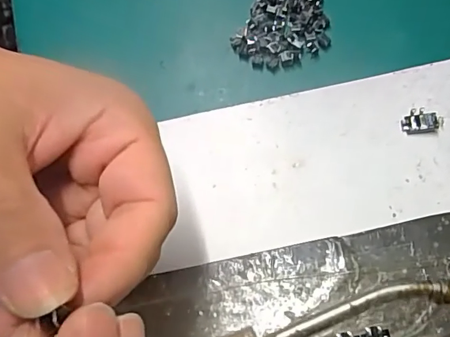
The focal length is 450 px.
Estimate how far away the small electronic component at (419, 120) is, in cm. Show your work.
Edges: (400, 123), (442, 120)
Real size ≈ 2.4 cm
Size in pixels = √((442 − 400)² + (123 − 120)²) = 42 px
Distance from the camera = focal length × real size ÷ size in pixels = 450 × 2.4 ÷ 42 = 25.7 cm
